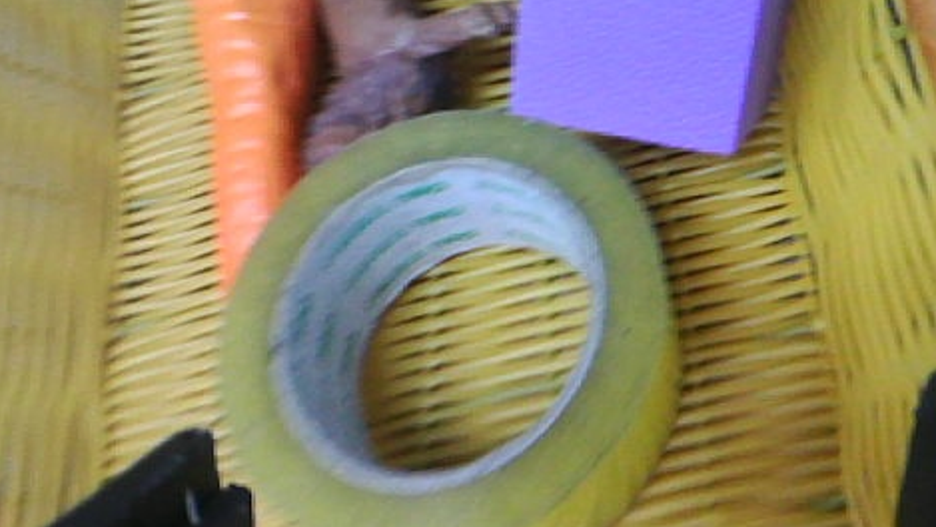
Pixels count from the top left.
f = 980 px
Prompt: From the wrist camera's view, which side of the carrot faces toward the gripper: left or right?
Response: right

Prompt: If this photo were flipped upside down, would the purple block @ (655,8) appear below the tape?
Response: yes

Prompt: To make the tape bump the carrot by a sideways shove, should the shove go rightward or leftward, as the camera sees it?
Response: leftward

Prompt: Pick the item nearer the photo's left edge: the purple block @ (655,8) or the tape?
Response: the tape

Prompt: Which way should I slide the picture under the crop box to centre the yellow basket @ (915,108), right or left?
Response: left

